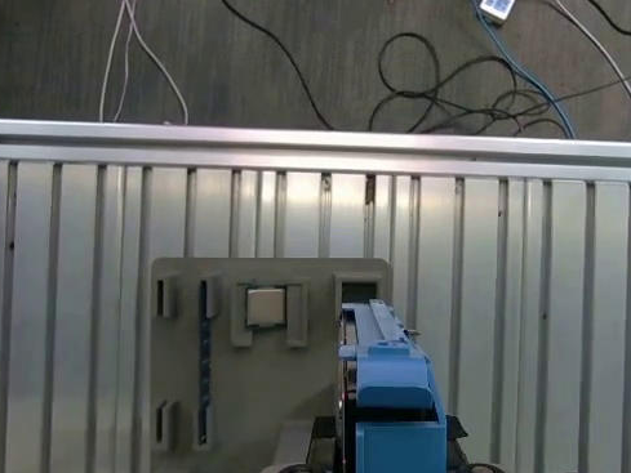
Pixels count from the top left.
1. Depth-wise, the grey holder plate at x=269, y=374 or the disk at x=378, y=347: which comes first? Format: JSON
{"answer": "disk"}
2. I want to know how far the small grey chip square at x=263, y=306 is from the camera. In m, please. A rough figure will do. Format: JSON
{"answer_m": 0.44}
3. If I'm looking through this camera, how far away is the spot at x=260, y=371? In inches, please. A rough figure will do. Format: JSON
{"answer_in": 18}
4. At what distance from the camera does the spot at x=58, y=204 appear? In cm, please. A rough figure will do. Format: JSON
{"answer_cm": 48}
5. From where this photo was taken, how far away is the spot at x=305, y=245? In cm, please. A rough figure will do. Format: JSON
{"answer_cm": 46}
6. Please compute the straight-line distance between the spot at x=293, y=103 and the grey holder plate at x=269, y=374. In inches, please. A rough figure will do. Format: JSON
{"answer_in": 39}
